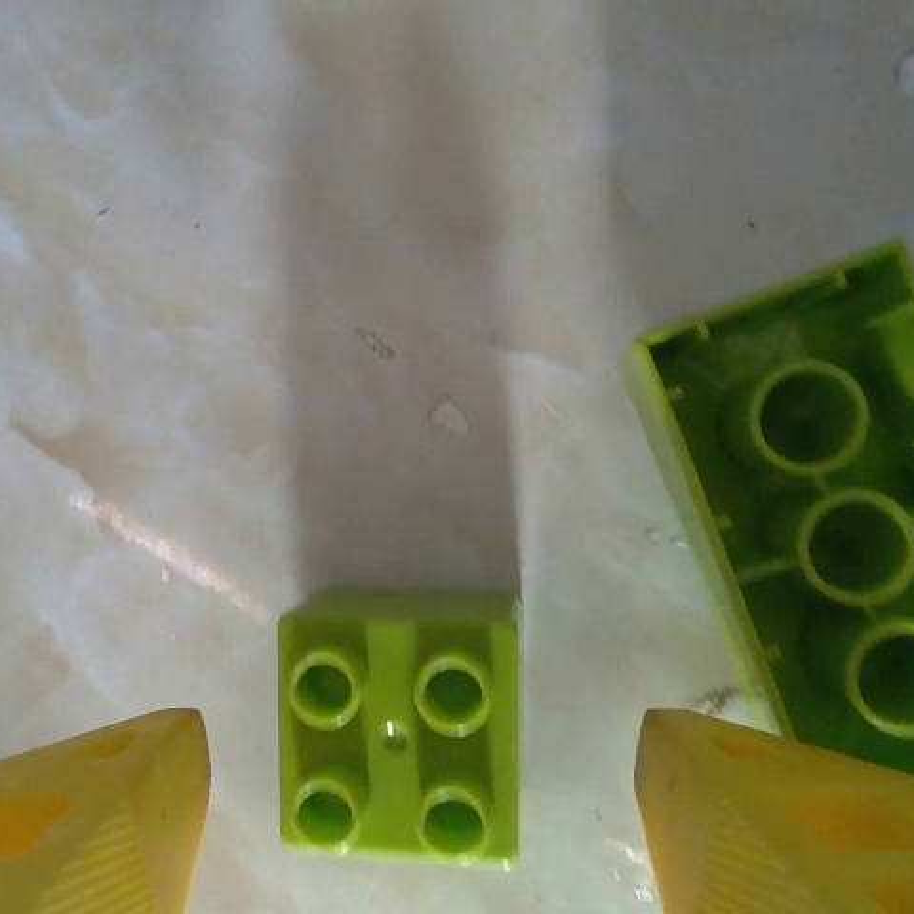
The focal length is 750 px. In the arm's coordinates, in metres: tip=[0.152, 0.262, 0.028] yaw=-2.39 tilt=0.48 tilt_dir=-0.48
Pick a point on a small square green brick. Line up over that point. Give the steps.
Small square green brick: pixel (398, 724)
Going straight down, the gripper lands at: (424, 748)
Offset right in the image ≈ -0.004 m
Offset up in the image ≈ 0.003 m
Image right, in the arm's axes = (cos(yaw), sin(yaw)) = (cos(-2.39), sin(-2.39)) = (-0.731, -0.683)
Image up, in the arm's axes = (-sin(yaw), cos(yaw)) = (0.683, -0.731)
Move = offset right * image right + offset up * image up = -0.004 * (-0.731, -0.683) + 0.003 * (0.683, -0.731) = (0.005, 0.001) m
New position = tip + move = (0.152, 0.262) + (0.005, 0.001) = (0.157, 0.263) m
Distance to move = sqrt(0.005^2 + 0.001^2) = 0.005 m
Already lined up (within 0.02 m)? 0.005 < 0.02, so yes
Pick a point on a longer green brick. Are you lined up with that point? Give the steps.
Longer green brick: pixel (838, 524)
Going straight down, the gripper lands at: (424, 748)
Offset right in the image ≈ 0.050 m
Offset up in the image ≈ 0.027 m
Image right, in the arm's axes = (cos(yaw), sin(yaw)) = (cos(-2.39), sin(-2.39)) = (-0.731, -0.683)
Image up, in the arm's axes = (-sin(yaw), cos(yaw)) = (0.683, -0.731)
Move = offset right * image right + offset up * image up = 0.050 * (-0.731, -0.683) + 0.027 * (0.683, -0.731) = (-0.018, -0.054) m
New position = tip + move = (0.152, 0.262) + (-0.018, -0.054) = (0.134, 0.208) m
Distance to move = sqrt((-0.018)^2 + (-0.054)^2) = 0.057 m
Lined up (within 0.02 m)? 0.057 >= 0.02, so no
